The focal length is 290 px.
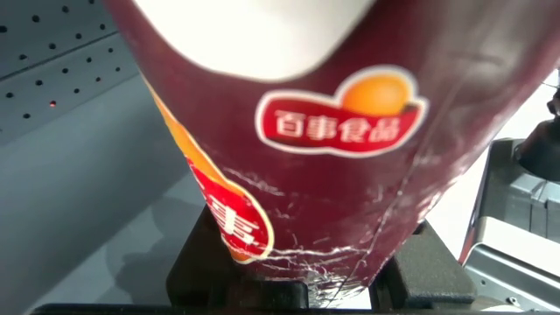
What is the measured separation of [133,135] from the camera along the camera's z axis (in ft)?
0.93

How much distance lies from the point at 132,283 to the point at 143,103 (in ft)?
0.63

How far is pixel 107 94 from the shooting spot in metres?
0.32

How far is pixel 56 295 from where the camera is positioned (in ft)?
0.62

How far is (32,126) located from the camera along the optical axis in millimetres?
272

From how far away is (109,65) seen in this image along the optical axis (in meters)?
0.31

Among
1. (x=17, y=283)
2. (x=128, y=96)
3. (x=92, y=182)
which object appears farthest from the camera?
(x=128, y=96)

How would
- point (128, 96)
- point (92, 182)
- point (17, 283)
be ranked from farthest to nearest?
point (128, 96) > point (92, 182) > point (17, 283)

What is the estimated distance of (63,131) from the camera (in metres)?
0.28

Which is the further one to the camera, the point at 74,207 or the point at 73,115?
the point at 73,115

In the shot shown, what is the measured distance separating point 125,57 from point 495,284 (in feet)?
1.67

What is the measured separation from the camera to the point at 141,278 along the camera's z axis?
20.4 centimetres

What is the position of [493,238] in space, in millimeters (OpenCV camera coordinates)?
(264, 96, 351)

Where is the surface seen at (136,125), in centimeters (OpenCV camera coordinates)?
(-14.6, -3.6, 29.1)

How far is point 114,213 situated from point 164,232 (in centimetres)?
4.5

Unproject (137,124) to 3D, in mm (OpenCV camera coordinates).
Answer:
(-145, -37, 292)

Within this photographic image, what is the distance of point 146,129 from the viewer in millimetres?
290

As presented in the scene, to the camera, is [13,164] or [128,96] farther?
[128,96]

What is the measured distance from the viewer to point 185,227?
232 mm

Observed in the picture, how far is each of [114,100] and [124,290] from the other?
0.679 feet

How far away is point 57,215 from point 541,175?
22.63 inches

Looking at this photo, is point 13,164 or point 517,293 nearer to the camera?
point 13,164

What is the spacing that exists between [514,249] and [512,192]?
0.327 feet
